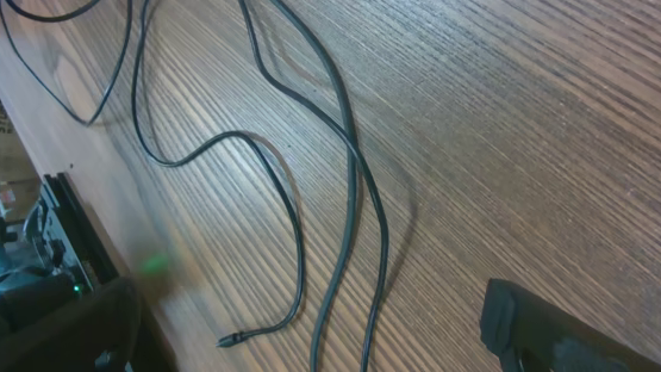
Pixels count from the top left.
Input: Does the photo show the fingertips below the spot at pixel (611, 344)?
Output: No.
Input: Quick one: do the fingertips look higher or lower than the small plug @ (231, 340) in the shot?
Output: The fingertips are higher in the shot.
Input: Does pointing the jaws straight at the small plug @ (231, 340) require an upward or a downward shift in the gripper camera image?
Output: Down, as the camera sees it.
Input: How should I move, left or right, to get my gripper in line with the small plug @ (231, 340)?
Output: Pretty sure it's left.
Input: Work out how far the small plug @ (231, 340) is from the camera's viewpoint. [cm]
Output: Close to 26.7 centimeters.
